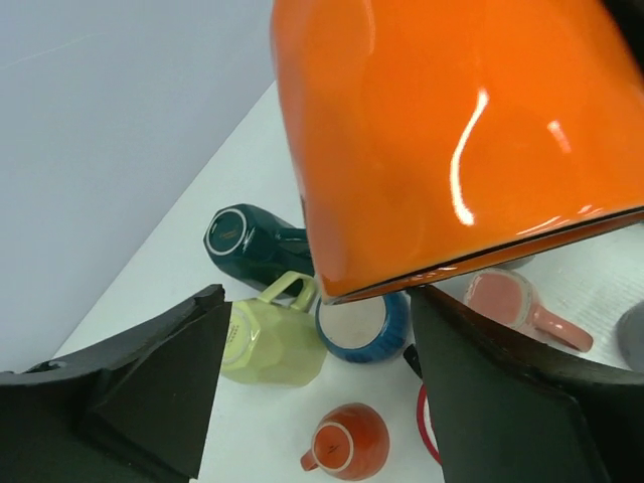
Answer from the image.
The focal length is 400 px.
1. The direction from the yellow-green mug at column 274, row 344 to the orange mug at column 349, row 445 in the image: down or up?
Down.
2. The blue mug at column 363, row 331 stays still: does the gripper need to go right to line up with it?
Yes.
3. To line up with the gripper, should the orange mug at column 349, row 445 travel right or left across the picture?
Left.
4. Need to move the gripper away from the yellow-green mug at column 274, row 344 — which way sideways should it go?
Right.
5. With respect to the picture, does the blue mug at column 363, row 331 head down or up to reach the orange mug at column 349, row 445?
Down.
